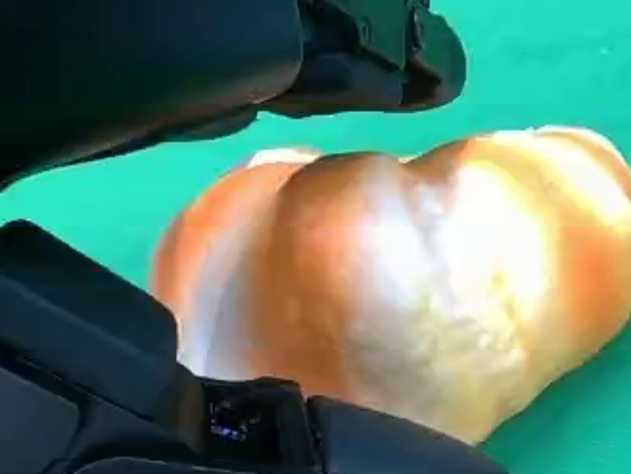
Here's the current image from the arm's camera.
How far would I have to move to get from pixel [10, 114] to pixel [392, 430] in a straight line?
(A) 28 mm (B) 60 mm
B
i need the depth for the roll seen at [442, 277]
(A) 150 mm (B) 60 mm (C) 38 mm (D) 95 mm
A
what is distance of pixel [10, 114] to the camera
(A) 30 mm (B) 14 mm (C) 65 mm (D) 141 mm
C
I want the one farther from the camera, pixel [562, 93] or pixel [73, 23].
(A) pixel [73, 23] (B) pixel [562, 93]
B
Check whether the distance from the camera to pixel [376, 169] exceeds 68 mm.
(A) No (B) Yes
B
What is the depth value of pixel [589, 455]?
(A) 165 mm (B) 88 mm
A
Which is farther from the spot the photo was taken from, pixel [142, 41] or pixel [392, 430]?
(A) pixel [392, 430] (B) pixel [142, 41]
A
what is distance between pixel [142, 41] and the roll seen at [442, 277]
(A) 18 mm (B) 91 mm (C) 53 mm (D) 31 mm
B
